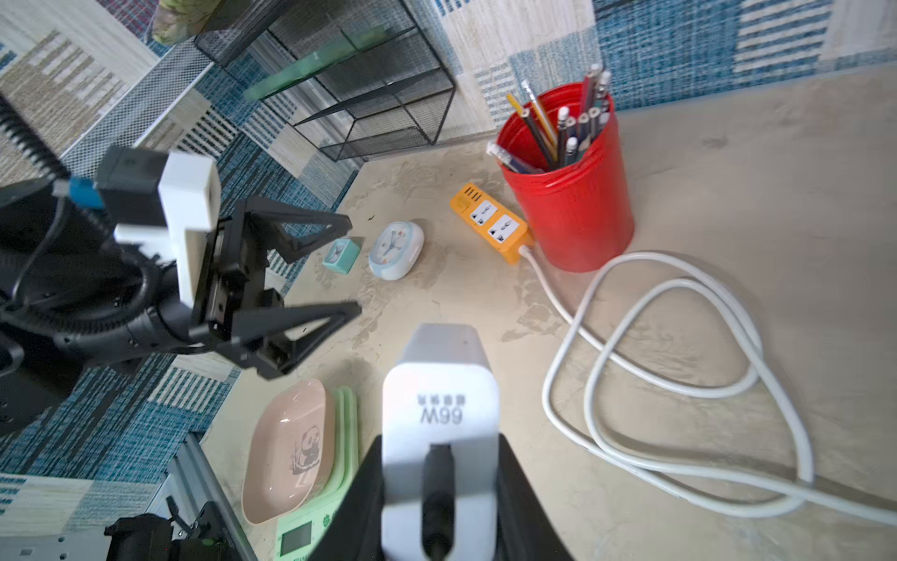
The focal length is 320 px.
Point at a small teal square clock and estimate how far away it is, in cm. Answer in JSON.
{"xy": [341, 255], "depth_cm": 63.1}
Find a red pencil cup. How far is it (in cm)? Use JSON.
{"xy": [574, 201], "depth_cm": 28.5}
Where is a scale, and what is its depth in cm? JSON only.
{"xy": [303, 524], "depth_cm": 38.9}
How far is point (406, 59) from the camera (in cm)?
57.0
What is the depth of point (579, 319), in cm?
33.7
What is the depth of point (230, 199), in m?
0.690
